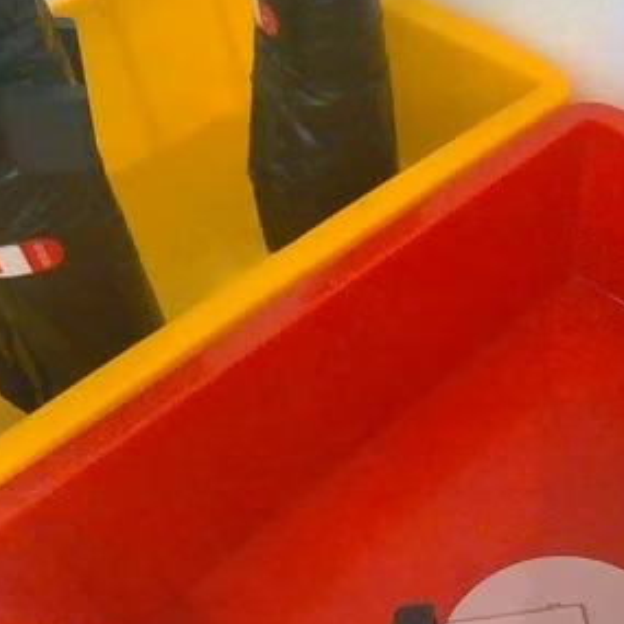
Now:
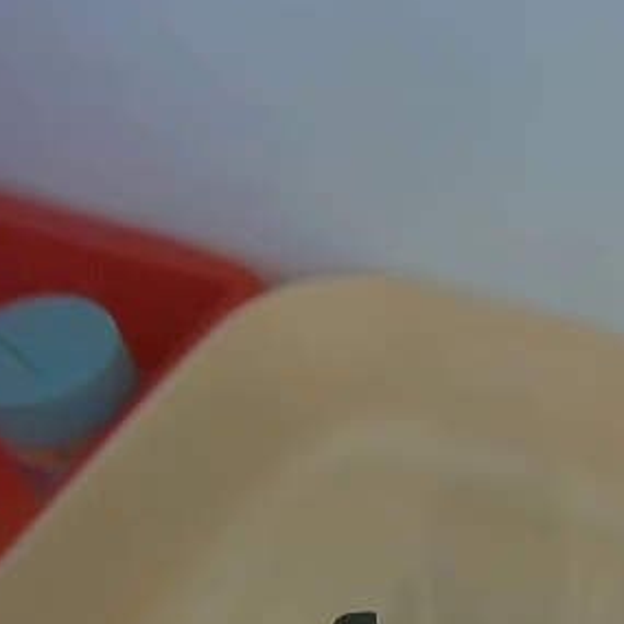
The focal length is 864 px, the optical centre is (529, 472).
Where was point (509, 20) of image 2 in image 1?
out of view
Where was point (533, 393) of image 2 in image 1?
out of view
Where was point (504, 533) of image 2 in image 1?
out of view
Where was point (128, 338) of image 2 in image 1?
out of view
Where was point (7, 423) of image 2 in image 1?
out of view
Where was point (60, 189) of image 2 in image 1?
out of view
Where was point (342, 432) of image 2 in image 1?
out of view
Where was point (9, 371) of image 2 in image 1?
out of view
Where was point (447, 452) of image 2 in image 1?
out of view
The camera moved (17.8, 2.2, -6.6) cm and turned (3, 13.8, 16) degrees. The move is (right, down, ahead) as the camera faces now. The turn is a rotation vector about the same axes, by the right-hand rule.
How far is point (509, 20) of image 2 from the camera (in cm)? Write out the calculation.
In image 1: out of view, so can't triangulate
Depth by eye: about 23.5 cm
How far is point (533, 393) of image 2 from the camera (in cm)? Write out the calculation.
In image 1: out of view, so can't triangulate
Depth by eye: about 32.0 cm
